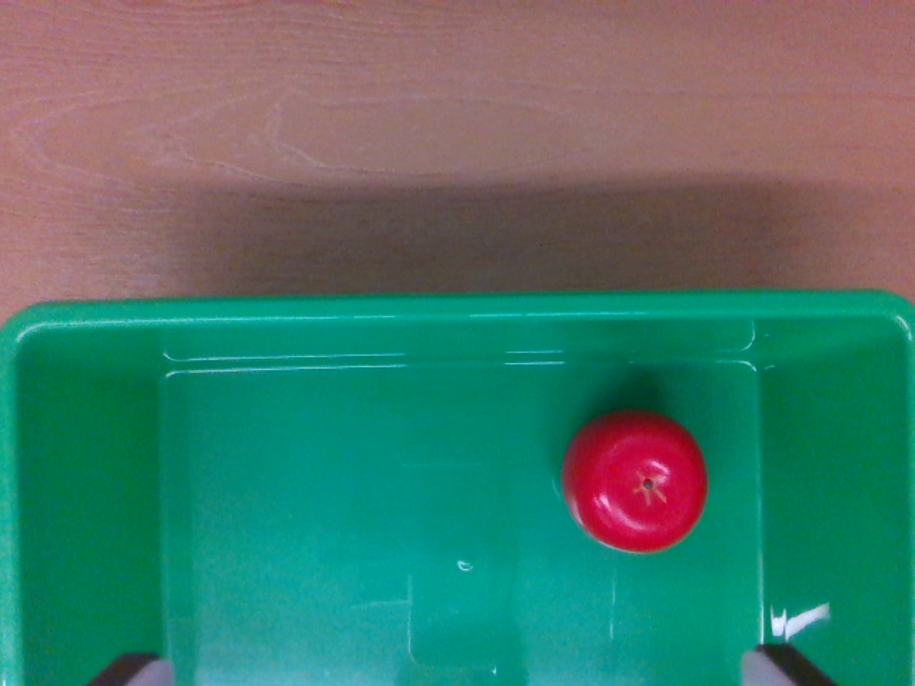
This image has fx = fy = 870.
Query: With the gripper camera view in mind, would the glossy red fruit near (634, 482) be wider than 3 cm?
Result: Yes
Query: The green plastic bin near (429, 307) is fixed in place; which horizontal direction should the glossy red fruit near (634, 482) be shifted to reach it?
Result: Left
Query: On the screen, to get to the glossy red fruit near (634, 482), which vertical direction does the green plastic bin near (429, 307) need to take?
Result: Down
